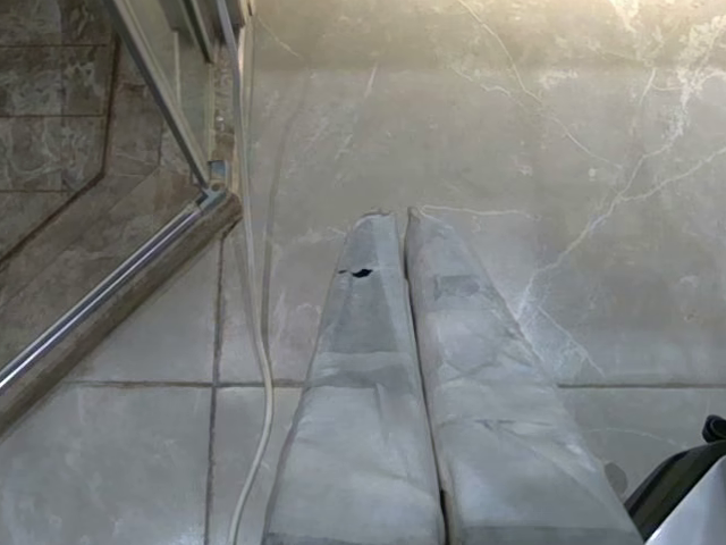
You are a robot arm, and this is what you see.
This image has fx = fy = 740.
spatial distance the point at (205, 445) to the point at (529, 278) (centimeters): 32.6
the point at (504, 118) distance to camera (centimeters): 73.0
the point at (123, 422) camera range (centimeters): 63.7
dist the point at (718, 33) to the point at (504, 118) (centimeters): 24.2
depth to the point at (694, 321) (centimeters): 68.4
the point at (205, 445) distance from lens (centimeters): 63.6
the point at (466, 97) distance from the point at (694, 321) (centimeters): 29.9
